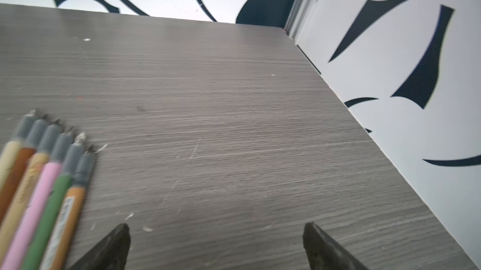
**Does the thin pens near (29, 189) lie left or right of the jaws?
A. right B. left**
B.

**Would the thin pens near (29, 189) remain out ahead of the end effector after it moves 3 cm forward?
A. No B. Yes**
B.

